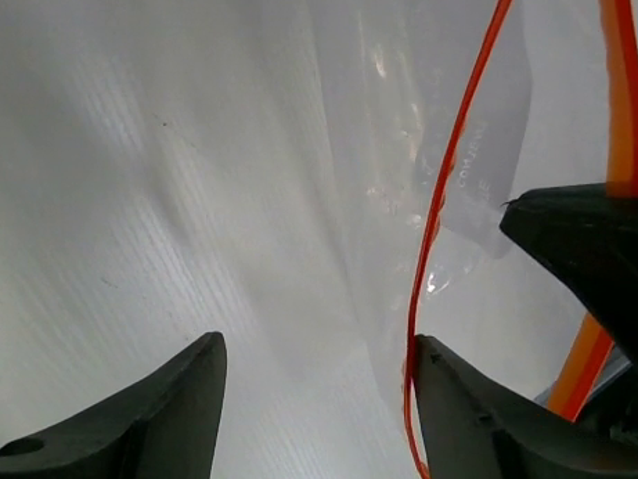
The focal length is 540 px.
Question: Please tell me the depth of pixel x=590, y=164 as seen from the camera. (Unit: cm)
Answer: Somewhere near 39.1 cm.

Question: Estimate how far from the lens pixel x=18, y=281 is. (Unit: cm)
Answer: It's roughly 23.1 cm from the lens.

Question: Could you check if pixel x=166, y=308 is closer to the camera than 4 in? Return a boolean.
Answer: False

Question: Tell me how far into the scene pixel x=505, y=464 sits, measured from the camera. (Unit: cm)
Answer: Maybe 7.2 cm.

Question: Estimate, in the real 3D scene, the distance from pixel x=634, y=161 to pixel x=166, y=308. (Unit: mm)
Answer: It's about 211 mm.

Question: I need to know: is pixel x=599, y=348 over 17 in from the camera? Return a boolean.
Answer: False

